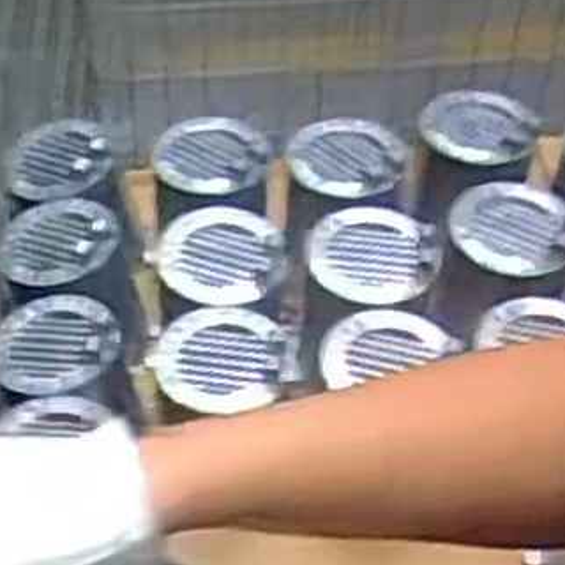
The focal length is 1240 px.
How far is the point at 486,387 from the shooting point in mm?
477

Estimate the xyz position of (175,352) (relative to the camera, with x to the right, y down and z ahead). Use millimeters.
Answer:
(-68, 45, 794)

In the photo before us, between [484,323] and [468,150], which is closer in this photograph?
[484,323]

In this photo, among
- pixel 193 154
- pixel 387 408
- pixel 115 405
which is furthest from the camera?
pixel 193 154

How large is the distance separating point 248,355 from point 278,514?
1.027ft

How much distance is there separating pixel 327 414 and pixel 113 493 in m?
0.087

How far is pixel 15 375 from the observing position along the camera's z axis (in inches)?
31.39

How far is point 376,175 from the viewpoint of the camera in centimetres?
87.8

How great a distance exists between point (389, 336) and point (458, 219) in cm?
10.7

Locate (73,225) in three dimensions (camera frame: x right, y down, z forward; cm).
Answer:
(-14.8, -4.1, 87.7)

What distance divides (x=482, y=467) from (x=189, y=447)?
0.113 meters

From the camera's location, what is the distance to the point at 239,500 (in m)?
0.460

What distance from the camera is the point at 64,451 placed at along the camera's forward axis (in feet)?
1.497

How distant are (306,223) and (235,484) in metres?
0.424

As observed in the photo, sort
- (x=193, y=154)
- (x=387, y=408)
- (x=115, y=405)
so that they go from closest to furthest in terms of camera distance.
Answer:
1. (x=387, y=408)
2. (x=115, y=405)
3. (x=193, y=154)

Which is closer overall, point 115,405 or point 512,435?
point 512,435

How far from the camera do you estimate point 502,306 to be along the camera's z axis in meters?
0.813

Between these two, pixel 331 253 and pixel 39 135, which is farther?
pixel 39 135

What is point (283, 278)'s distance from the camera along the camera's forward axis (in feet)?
2.721

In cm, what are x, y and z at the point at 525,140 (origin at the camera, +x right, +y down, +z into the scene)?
(16.9, -9.8, 90.7)

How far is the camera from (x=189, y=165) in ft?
2.920

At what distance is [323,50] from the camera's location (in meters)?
1.845

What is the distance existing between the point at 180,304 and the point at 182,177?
110 mm
